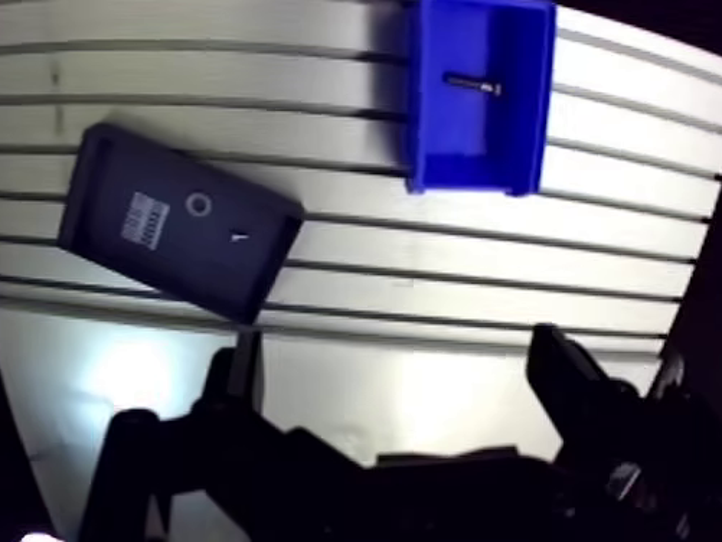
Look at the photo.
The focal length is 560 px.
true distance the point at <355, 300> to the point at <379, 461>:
22.0 cm.
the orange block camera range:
No orange block in view.
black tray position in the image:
<111, 165>
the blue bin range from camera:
47.7 cm.
